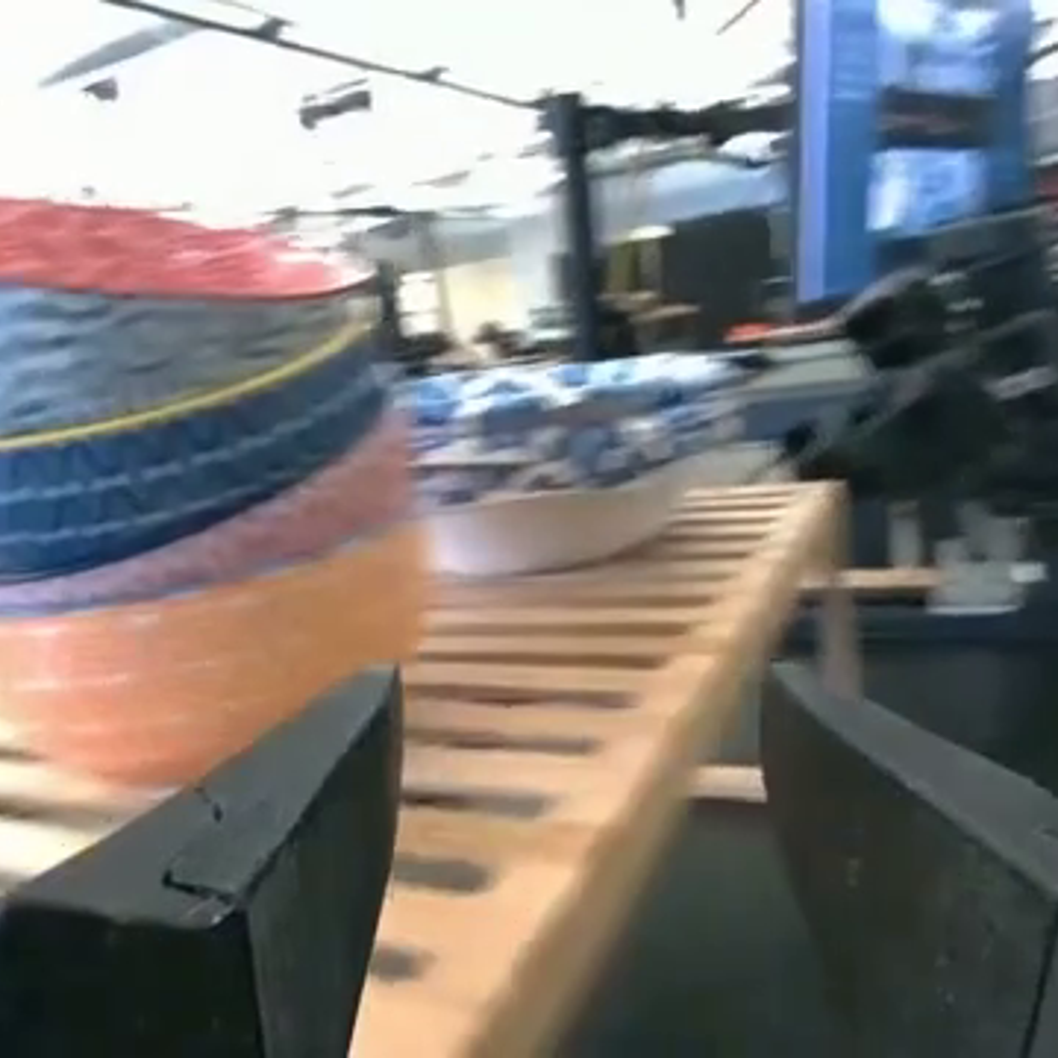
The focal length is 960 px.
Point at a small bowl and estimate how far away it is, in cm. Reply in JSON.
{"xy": [139, 689], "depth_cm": 20.3}
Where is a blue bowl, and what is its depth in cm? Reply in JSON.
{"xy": [39, 504], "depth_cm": 18.6}
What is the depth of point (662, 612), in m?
0.314
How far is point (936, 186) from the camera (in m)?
1.050
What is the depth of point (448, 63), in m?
4.633
